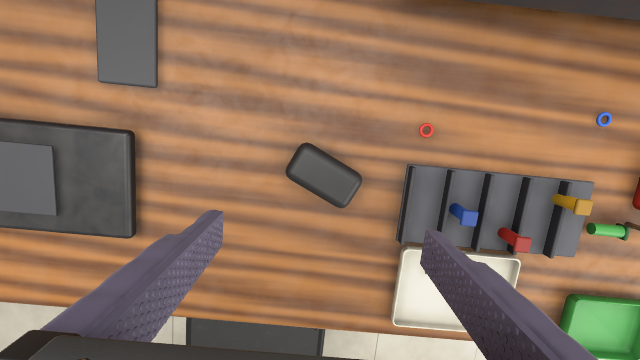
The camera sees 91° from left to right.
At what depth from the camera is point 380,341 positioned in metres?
1.41

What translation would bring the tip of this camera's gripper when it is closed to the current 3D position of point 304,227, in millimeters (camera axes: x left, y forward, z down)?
(26, 277, 35)

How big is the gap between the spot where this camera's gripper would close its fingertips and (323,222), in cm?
27.7

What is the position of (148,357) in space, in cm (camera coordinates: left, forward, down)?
(3.6, 6.6, 3.7)

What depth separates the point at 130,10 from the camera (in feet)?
1.36

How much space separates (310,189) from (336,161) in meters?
0.05

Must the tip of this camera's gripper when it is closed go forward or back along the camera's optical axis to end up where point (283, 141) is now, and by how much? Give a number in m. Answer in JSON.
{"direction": "forward", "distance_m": 0.252}

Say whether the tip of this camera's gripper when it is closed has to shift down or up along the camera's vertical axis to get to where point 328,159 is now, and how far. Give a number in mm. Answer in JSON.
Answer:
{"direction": "up", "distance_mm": 66}

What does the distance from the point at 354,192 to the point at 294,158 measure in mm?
97

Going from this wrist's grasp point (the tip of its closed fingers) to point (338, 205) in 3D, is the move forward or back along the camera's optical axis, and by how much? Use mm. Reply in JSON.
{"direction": "forward", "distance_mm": 245}

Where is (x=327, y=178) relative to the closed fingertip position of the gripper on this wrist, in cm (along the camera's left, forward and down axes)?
(-0.8, 23.4, -3.9)

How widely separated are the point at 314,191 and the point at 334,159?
5.3cm

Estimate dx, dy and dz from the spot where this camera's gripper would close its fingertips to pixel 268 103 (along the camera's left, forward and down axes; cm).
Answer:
(7.5, 24.1, -14.5)

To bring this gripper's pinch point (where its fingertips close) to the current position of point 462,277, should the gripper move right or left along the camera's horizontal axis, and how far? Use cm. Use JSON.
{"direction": "right", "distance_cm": 6.6}

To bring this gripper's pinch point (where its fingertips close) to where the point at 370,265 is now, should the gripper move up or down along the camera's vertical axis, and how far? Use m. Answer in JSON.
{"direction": "down", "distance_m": 0.096}

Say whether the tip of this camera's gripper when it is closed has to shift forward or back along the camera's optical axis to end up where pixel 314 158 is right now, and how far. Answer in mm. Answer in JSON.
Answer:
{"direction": "forward", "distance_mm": 229}

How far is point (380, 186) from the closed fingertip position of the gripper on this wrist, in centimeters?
28.1

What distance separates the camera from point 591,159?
1.526 feet

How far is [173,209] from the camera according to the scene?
1.560 ft

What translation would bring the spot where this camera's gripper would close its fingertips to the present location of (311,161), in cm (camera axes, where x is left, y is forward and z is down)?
(1.4, 23.0, -6.3)
